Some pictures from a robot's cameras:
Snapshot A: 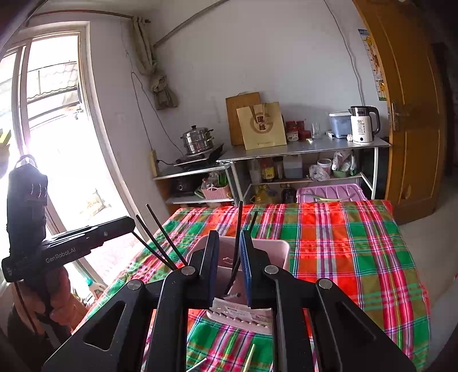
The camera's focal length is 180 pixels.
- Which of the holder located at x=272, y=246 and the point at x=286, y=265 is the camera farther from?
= holder located at x=272, y=246
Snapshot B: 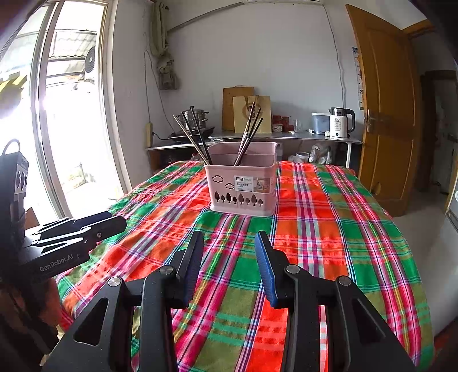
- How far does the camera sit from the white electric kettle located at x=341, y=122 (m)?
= 1.00
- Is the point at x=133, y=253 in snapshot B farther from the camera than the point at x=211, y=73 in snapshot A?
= no
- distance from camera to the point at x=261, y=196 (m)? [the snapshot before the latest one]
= 1.54
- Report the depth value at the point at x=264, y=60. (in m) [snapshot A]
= 1.15
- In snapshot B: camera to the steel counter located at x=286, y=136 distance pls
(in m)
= 1.23
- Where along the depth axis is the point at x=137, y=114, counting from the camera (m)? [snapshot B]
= 1.32
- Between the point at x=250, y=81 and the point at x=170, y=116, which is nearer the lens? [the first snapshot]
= point at x=250, y=81
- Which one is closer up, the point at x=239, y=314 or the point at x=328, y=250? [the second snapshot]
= point at x=239, y=314
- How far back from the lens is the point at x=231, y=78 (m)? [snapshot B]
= 1.49
